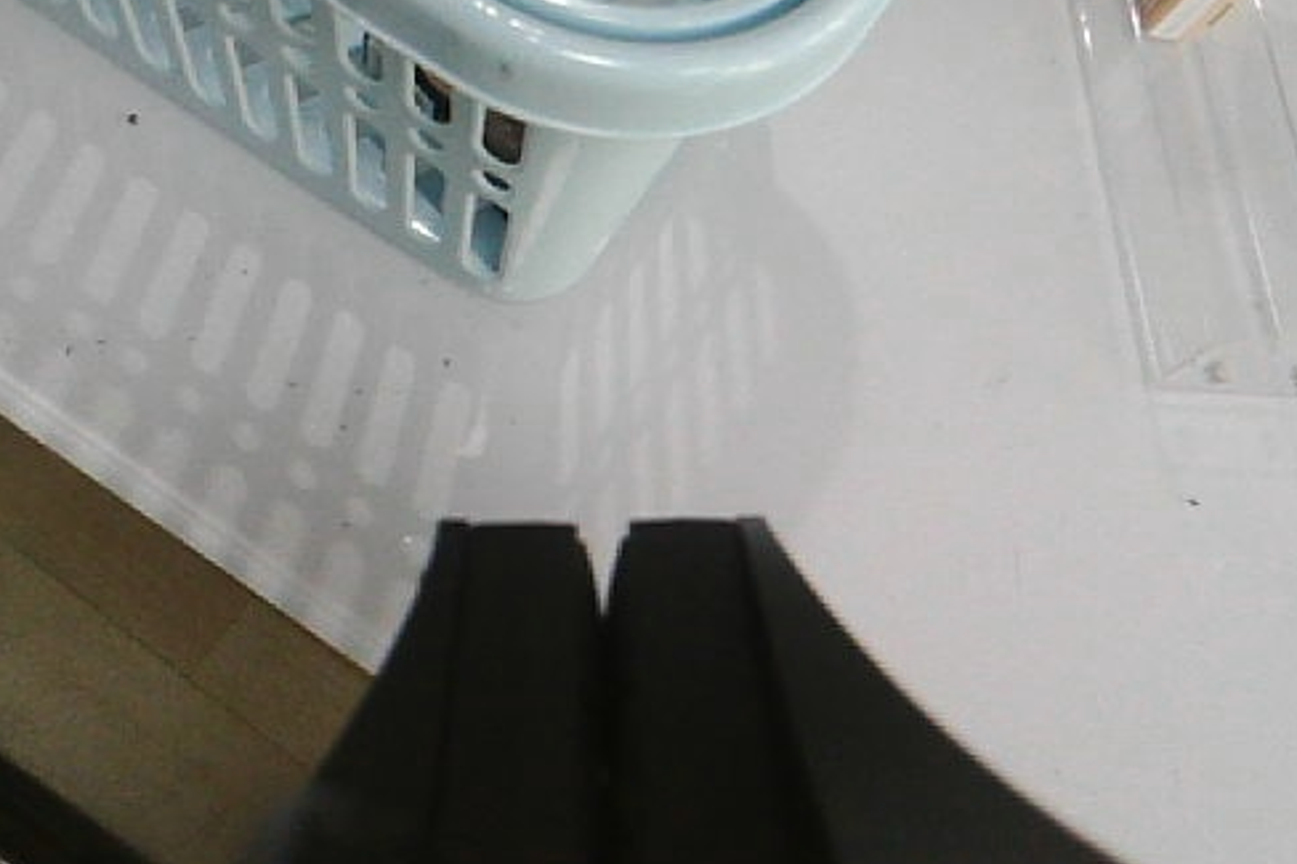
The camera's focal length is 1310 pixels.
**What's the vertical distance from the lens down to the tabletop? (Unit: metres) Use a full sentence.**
The lens's height over the tabletop is 0.375m.

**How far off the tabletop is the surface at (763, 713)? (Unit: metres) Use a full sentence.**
Relative to the tabletop, the height of the surface at (763, 713) is 0.286m.

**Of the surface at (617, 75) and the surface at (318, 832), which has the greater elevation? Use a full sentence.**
Of the surface at (617, 75) and the surface at (318, 832), the surface at (318, 832) is higher.

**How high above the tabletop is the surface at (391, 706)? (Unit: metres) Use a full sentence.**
Relative to the tabletop, the height of the surface at (391, 706) is 0.282m.

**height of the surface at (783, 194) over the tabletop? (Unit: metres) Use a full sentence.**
Measured up from the tabletop, the surface at (783, 194) is at 0.000m.

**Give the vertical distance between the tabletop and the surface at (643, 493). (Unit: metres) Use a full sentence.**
Relative to the tabletop, the height of the surface at (643, 493) is 0.000m.

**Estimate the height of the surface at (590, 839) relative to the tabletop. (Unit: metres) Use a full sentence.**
The surface at (590, 839) is 0.295m above the tabletop.

